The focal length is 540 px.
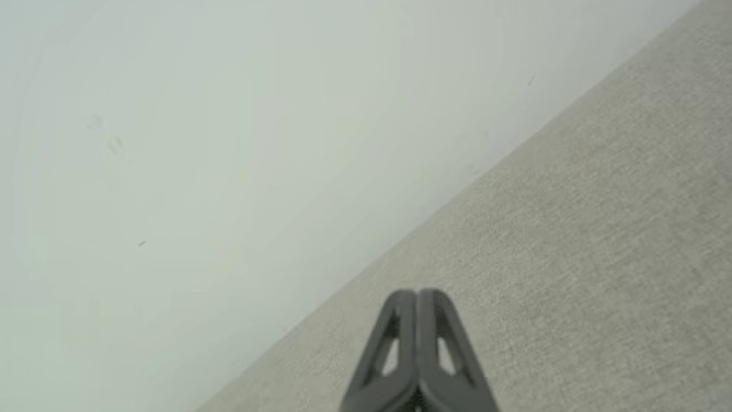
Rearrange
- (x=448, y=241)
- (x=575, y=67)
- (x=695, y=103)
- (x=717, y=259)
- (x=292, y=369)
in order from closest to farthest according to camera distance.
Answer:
(x=717, y=259)
(x=695, y=103)
(x=448, y=241)
(x=292, y=369)
(x=575, y=67)

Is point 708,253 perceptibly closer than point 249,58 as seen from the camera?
Yes

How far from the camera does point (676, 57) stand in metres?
0.321

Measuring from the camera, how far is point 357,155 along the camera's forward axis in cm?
62.9

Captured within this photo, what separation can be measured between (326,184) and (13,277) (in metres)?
0.479

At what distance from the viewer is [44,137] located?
66.1 centimetres

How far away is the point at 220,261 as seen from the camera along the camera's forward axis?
721 millimetres

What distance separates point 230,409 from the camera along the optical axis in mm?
524

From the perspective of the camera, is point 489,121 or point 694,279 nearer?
point 694,279

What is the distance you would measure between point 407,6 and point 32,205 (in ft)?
1.731

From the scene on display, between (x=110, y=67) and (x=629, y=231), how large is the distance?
562 millimetres

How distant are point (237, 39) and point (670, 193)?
0.466 meters

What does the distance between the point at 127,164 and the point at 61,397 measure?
1.604 feet

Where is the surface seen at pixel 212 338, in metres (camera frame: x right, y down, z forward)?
(-0.227, 0.195, 0.792)

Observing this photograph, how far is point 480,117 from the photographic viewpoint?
592 mm

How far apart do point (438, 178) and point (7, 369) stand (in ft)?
2.520

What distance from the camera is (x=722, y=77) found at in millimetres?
271

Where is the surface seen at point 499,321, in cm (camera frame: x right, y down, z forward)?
(7.0, 6.1, 27.4)

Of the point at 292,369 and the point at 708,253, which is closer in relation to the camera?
the point at 708,253

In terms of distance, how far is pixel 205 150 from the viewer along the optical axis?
647mm

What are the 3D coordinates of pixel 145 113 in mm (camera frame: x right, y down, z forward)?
(-244, -101, 632)

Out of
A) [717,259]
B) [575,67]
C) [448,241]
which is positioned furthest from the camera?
[575,67]

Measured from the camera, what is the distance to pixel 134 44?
1.957 feet
